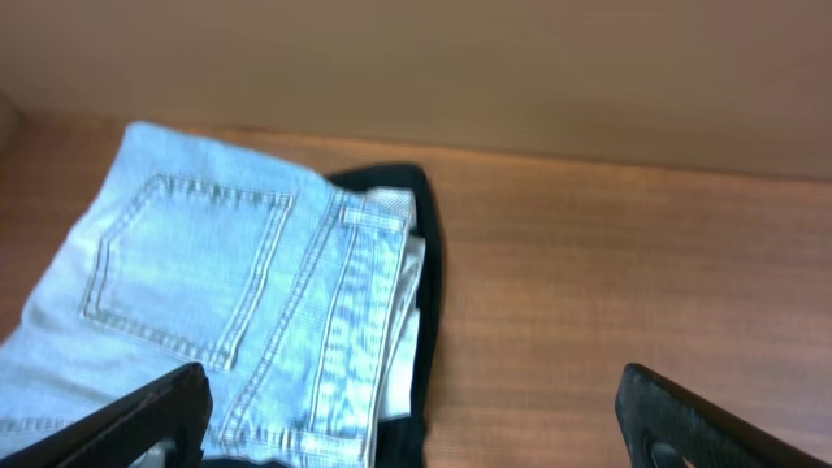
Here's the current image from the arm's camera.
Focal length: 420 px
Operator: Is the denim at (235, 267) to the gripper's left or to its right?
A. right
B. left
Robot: B. left
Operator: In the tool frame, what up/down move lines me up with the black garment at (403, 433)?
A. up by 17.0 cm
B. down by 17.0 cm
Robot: B. down by 17.0 cm
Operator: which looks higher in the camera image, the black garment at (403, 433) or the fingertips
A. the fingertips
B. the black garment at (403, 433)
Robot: A. the fingertips
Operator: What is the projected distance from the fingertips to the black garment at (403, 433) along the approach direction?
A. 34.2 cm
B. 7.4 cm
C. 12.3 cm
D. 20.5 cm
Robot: C. 12.3 cm
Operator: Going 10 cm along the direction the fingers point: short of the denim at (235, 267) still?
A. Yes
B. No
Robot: A. Yes
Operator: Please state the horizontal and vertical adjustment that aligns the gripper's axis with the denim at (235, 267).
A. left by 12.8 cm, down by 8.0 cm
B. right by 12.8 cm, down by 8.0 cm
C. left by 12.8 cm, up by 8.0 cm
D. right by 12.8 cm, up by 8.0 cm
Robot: A. left by 12.8 cm, down by 8.0 cm
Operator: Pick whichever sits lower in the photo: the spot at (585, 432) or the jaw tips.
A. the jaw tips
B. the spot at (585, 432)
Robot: B. the spot at (585, 432)
